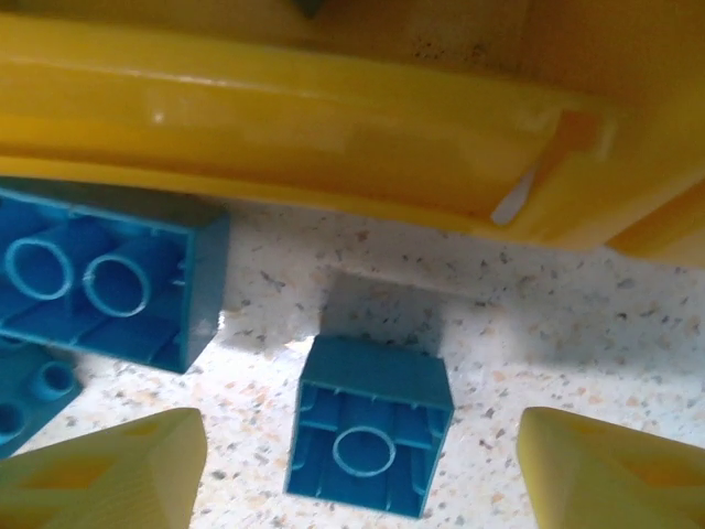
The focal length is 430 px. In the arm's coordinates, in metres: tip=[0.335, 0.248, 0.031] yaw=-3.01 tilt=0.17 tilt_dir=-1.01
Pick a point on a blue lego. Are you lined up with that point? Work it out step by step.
Blue lego: at (376, 402)
Where the gripper would land: (360, 429)
Error right in the image ≈ 0.004 m
Error up in the image ≈ 0.005 m
Image right, in the arm's axes = (cos(yaw), sin(yaw)) = (cos(-3.01), sin(-3.01)) = (-0.991, -0.131)
Image up, in the arm's axes = (-sin(yaw), cos(yaw)) = (0.131, -0.991)
Move = error right · image right + error up · image up = 0.004 · (-0.991, -0.131) + 0.005 · (0.131, -0.991) = (-0.003, -0.005) m
Goal = tip + move = (0.335, 0.248) + (-0.003, -0.005) = (0.332, 0.243) m
Distance to move = √((-0.003)² + (-0.005)²) = 0.006 m
Lined up (within 0.02 m)? 0.006 < 0.02, so yes
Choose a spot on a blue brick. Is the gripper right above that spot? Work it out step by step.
Blue brick: at (40, 385)
Where the gripper would land: (360, 429)
Error right in the image ≈ -0.080 m
Error up in the image ≈ 0.002 m
Image right, in the arm's axes = (cos(yaw), sin(yaw)) = (cos(-3.01), sin(-3.01)) = (-0.991, -0.131)
Image up, in the arm's axes = (-sin(yaw), cos(yaw)) = (0.131, -0.991)
Move = error right · image right + error up · image up = -0.080 · (-0.991, -0.131) + 0.002 · (0.131, -0.991) = (0.080, 0.008) m
Goal = tip + move = (0.335, 0.248) + (0.080, 0.008) = (0.415, 0.256) m
Distance to move = √(0.080² + 0.008²) = 0.080 m
Lined up (within 0.02 m)? 0.080 ≥ 0.02, so no
